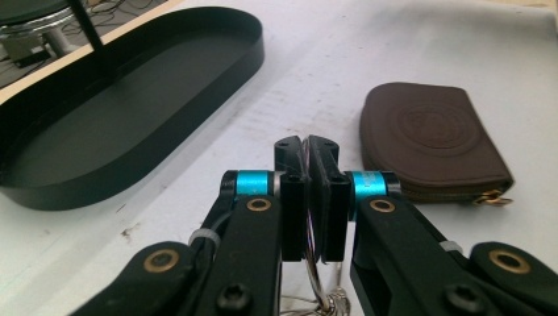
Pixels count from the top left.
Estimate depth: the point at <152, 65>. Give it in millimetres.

Around 337 mm

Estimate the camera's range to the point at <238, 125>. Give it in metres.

Around 0.258 m

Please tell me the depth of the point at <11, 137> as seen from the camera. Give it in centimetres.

Around 25.4 cm

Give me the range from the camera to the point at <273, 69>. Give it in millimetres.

Around 315 mm

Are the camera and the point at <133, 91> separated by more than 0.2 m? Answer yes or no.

Yes

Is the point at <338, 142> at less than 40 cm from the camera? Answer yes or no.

Yes

